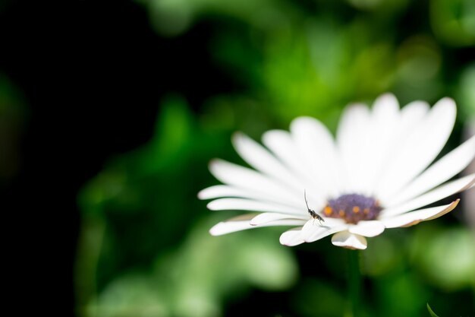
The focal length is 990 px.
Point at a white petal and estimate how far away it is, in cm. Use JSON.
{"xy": [418, 149], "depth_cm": 20.6}
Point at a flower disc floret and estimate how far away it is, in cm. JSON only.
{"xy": [353, 208], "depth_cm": 20.2}
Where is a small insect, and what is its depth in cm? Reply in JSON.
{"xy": [312, 211], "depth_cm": 18.9}
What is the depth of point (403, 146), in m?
0.212
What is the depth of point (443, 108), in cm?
20.5
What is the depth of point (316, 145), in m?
0.223
